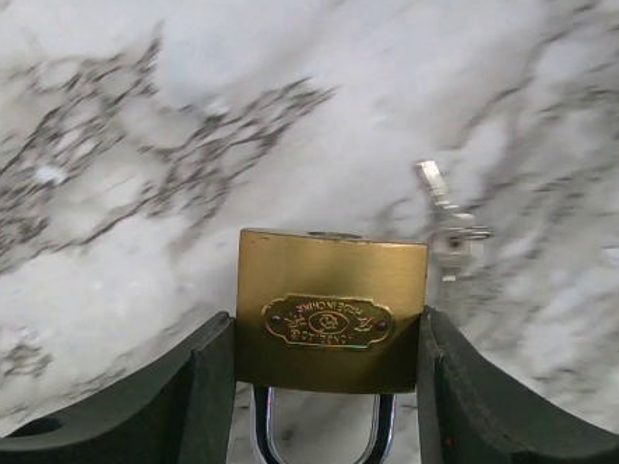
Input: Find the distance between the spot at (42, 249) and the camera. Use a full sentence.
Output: The estimated depth of the spot at (42, 249) from the camera is 17.7 centimetres.
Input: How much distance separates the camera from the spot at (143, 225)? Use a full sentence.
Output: The scene depth at the spot at (143, 225) is 17.8 centimetres.
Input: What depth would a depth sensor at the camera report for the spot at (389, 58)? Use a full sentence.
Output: Along the camera's viewing axis, the spot at (389, 58) is 18.5 centimetres out.
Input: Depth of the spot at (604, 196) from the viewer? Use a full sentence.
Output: The scene depth at the spot at (604, 196) is 18.7 centimetres.
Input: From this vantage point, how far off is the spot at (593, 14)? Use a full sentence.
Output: The camera is separated from the spot at (593, 14) by 18.9 centimetres.
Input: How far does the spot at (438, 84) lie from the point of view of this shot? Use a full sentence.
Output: The scene depth at the spot at (438, 84) is 18.5 centimetres.
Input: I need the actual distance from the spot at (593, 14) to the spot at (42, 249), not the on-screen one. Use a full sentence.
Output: The estimated distance from the spot at (42, 249) to the spot at (593, 14) is 20.2 centimetres.
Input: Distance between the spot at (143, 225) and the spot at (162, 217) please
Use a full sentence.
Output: The distance separating the spot at (143, 225) and the spot at (162, 217) is roughly 0.7 centimetres.
